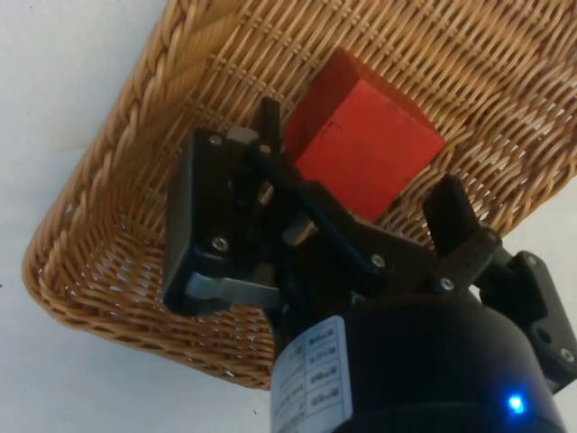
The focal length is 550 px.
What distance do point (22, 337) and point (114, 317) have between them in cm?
12.8

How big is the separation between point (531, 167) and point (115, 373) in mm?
305

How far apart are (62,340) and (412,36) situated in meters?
0.29

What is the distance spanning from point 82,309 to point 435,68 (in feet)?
0.69

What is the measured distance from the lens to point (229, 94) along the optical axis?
271mm

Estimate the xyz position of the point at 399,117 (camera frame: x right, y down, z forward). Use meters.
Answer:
(0.044, -0.043, 0.219)

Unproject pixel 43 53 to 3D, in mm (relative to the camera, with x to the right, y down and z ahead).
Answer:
(-119, -83, 267)

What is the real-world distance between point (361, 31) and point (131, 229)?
162mm

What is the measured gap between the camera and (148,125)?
0.24 m

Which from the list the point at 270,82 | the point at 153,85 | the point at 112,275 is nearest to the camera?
the point at 153,85

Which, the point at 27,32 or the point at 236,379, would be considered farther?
the point at 236,379

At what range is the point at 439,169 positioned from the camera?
0.962ft

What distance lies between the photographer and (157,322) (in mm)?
296

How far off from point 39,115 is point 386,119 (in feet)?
0.59

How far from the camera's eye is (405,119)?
220 millimetres

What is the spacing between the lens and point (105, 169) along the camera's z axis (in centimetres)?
23.3

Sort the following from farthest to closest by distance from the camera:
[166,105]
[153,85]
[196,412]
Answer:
[196,412]
[166,105]
[153,85]

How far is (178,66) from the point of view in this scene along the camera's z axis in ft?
0.75

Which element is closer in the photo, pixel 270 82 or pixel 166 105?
pixel 166 105

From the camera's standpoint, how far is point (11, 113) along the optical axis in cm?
28.2

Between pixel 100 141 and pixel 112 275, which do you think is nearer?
pixel 100 141

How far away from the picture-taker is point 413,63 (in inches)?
10.59

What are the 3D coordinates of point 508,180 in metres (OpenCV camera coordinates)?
(0.106, -0.022, 0.268)
